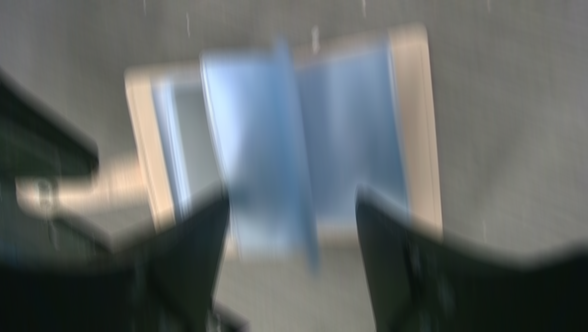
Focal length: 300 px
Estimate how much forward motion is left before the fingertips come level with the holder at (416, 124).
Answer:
about 3.1 centimeters
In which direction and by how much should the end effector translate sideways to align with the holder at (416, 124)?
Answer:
right by 6.4 centimeters
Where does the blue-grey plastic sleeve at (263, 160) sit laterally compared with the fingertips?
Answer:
left by 1.3 centimeters
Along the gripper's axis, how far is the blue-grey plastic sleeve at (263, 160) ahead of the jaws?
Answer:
about 1.5 centimeters
